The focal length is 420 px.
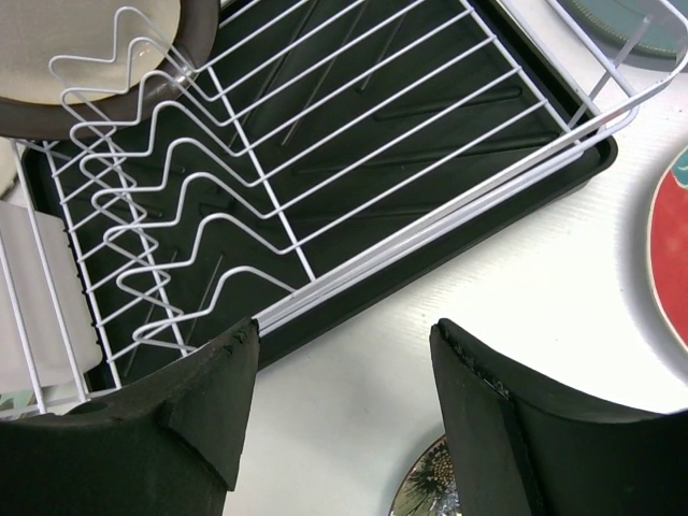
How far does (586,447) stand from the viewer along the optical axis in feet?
0.173

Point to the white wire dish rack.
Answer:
[323, 128]

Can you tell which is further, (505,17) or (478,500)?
(505,17)

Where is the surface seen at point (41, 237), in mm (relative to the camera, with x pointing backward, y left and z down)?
(-322, 237, -18)

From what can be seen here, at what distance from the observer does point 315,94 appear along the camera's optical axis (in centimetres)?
34.2

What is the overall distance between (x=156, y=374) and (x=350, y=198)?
240 millimetres

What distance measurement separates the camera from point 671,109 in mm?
304

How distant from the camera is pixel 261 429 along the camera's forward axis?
1.089 ft

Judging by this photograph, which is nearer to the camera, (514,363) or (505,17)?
(514,363)

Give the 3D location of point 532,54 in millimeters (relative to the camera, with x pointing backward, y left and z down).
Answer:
(-294, -129, -145)

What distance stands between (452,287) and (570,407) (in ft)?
0.821

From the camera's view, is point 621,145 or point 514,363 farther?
point 621,145

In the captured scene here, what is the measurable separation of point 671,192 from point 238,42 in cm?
34.8

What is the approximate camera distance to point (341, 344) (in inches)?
12.99

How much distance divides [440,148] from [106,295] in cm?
29.0

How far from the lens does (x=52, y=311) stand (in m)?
0.309

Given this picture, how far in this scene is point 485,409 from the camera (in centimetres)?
9.1

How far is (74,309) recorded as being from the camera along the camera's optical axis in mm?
329
